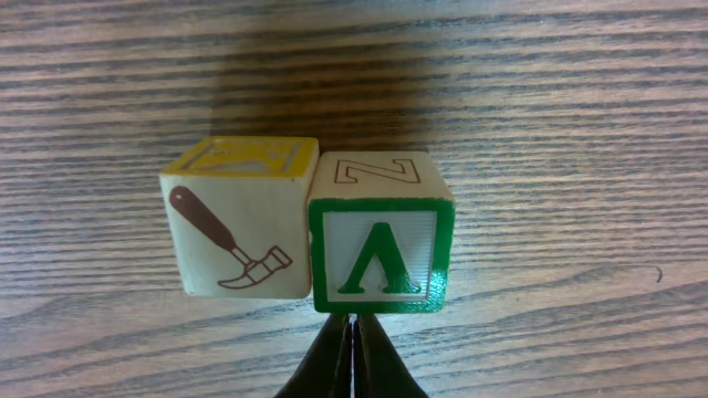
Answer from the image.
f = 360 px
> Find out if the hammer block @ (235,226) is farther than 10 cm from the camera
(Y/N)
N.
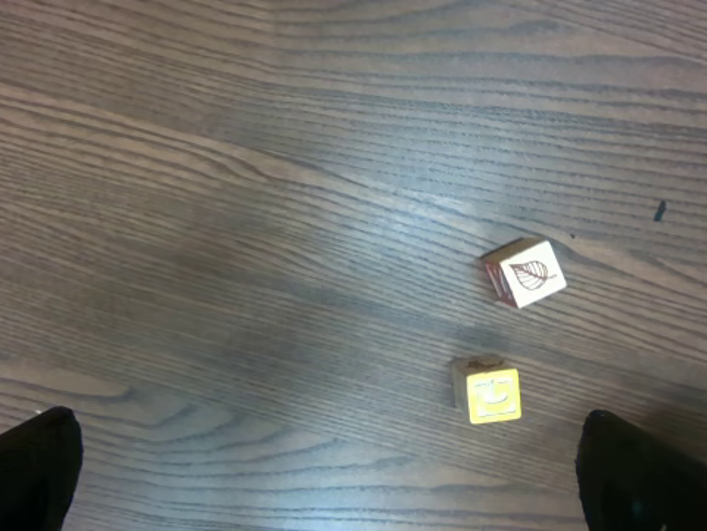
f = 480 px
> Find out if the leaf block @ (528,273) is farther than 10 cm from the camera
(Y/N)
Y.
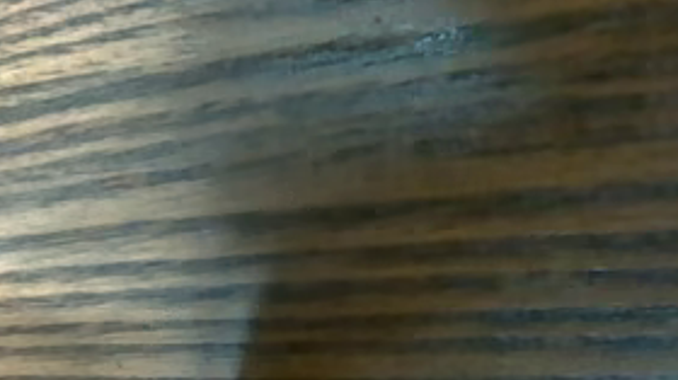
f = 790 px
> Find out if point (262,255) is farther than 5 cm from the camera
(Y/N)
Y.
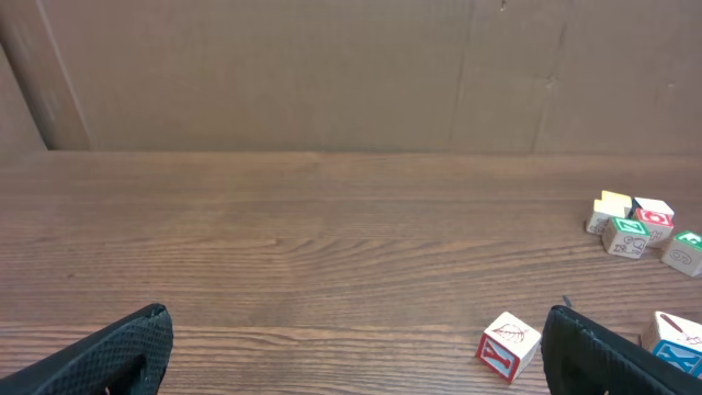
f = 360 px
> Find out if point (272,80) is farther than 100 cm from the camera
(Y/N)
N.
